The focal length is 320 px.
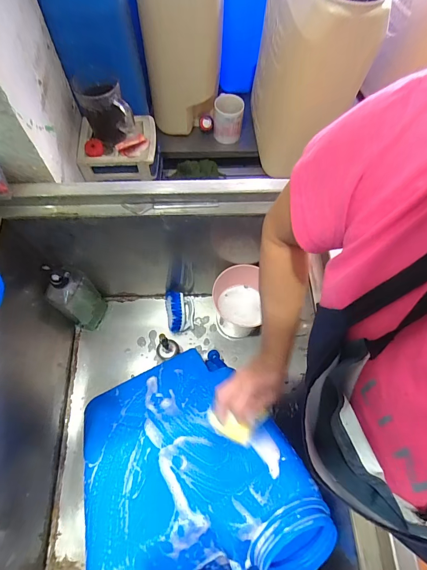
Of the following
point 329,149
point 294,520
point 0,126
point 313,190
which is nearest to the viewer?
point 329,149

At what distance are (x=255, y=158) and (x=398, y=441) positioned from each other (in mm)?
877

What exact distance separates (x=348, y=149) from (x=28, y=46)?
0.567 m

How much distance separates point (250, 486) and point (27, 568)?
58.7 cm

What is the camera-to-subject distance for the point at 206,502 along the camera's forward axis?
0.427m

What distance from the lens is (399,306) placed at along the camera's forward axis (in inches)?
8.82

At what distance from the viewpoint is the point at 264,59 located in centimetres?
72.3

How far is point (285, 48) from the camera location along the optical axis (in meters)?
0.661

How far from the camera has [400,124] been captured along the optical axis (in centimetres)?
19.7

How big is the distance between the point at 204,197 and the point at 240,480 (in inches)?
17.35

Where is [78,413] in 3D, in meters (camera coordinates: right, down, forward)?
(-0.338, 0.322, 0.798)

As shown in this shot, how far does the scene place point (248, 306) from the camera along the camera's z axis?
799 millimetres

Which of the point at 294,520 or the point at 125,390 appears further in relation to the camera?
the point at 125,390

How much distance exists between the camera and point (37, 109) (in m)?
0.543

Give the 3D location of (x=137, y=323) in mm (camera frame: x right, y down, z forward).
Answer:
(-219, 110, 912)

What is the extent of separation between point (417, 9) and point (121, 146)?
2.586ft

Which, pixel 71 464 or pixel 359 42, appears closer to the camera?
pixel 359 42

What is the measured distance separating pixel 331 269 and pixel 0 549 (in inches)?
35.84

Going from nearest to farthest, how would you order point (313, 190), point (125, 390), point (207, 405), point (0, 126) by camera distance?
point (313, 190), point (0, 126), point (207, 405), point (125, 390)

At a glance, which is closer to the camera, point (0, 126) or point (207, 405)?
point (0, 126)

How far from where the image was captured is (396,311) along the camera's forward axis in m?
0.227

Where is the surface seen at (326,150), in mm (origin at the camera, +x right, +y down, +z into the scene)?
(92, -109, 259)

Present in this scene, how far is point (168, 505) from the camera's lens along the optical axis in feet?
1.431
